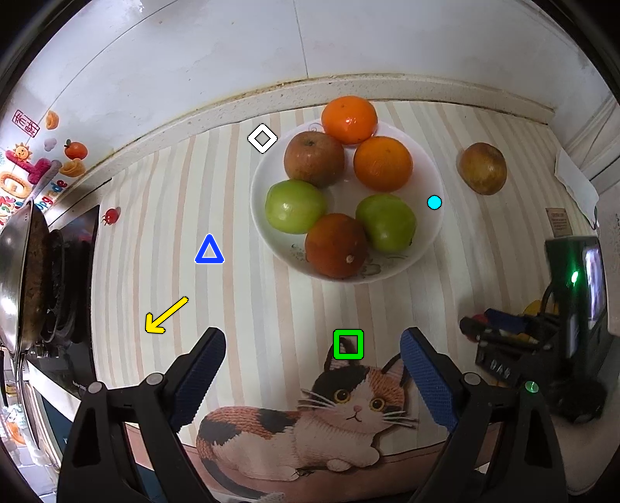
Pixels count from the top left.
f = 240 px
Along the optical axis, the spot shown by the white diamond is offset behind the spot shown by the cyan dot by 7.7 centimeters.
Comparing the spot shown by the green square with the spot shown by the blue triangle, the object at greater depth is the spot shown by the blue triangle.
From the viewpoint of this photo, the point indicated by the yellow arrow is 26.0 centimeters away.
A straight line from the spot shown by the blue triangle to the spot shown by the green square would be 19.6 centimeters long.
